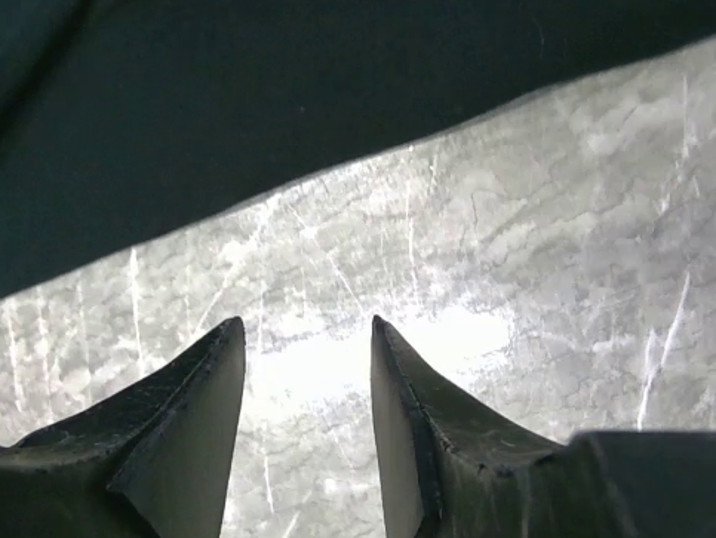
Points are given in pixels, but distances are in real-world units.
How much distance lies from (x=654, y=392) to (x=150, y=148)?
22.4 centimetres

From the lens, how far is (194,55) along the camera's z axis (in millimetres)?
237

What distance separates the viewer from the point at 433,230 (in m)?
0.221

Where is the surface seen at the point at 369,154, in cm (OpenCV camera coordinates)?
(0.4, -4.3, 22.1)

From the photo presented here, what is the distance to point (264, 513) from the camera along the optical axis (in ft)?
0.948

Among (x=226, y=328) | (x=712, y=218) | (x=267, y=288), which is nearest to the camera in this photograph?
(x=226, y=328)

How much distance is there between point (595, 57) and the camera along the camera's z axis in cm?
18.3

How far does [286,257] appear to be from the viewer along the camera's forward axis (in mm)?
249

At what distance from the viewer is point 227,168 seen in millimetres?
245

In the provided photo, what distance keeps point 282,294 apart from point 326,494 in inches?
3.79

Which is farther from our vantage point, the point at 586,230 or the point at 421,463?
the point at 586,230

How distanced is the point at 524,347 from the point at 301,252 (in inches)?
3.79

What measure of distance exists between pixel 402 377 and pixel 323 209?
0.467 feet

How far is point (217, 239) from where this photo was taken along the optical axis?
262mm

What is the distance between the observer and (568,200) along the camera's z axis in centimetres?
19.9

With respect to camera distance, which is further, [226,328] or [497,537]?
[226,328]

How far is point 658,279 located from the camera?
0.637ft

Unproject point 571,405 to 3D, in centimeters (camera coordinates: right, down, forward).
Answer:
(7.7, 4.9, 21.5)

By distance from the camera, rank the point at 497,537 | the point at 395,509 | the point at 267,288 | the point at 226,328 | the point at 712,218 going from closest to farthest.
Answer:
the point at 497,537, the point at 395,509, the point at 226,328, the point at 712,218, the point at 267,288

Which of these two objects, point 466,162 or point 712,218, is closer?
point 712,218

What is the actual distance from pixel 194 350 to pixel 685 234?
15.6cm

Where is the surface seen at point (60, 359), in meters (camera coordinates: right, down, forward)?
(-0.171, 0.052, 0.325)

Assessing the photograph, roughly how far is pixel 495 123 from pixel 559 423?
11.1 centimetres
